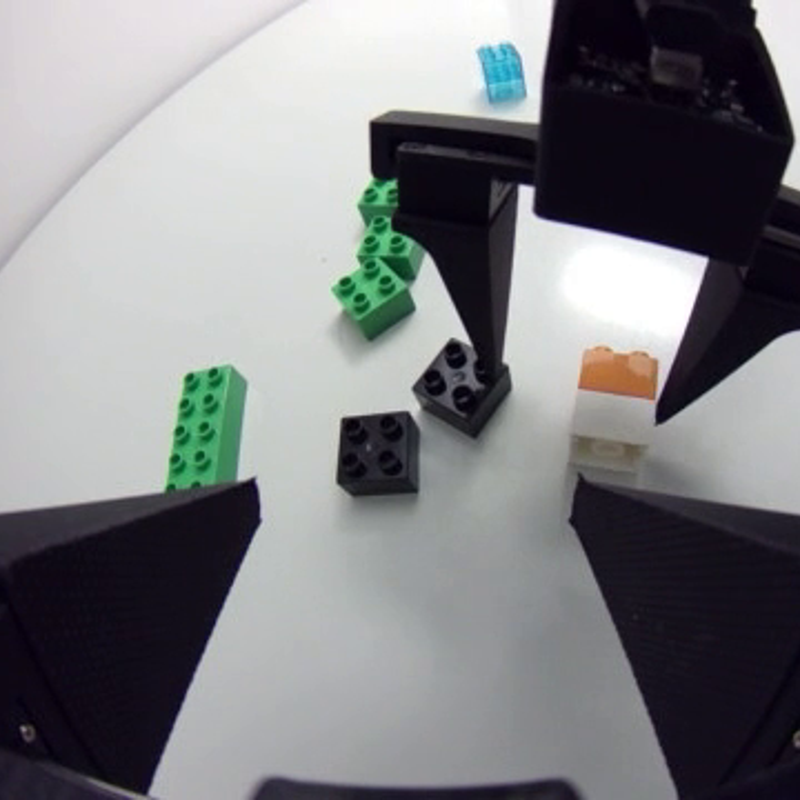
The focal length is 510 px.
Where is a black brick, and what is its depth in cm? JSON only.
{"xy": [381, 452], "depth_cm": 20.6}
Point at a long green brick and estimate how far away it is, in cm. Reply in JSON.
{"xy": [205, 423], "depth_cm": 23.8}
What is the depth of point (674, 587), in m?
0.064
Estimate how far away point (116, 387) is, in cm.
30.4
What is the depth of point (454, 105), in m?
0.378
